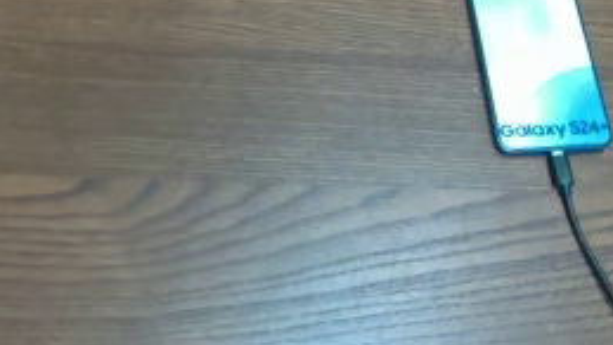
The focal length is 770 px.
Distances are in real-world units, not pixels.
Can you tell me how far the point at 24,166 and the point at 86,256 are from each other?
66 mm

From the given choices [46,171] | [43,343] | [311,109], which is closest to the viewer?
[43,343]

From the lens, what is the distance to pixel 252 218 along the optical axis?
45.0cm

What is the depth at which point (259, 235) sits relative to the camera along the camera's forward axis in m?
0.447

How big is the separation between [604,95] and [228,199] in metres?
0.255

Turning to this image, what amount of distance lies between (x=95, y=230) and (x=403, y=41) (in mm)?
226

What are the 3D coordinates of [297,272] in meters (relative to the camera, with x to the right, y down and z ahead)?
(-0.005, 0.056, 0.441)

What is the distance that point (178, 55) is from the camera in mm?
483

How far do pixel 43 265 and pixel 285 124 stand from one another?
0.160 metres

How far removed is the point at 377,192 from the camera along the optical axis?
0.462 metres

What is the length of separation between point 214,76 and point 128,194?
91 mm

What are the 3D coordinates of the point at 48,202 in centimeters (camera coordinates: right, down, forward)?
(-14.7, 1.6, 44.3)

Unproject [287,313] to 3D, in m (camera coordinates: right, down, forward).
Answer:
(-0.010, 0.077, 0.433)

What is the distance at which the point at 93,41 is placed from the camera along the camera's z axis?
18.97 inches

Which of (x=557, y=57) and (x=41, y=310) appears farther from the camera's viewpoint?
(x=557, y=57)

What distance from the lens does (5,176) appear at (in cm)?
44.6

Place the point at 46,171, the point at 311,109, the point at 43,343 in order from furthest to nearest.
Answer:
the point at 311,109, the point at 46,171, the point at 43,343

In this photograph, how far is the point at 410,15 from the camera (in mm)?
509

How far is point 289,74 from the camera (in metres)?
0.486

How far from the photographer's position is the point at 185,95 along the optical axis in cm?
47.4

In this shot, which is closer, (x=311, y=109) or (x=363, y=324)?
(x=363, y=324)

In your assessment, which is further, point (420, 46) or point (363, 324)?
point (420, 46)

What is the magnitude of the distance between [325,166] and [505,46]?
0.483 feet
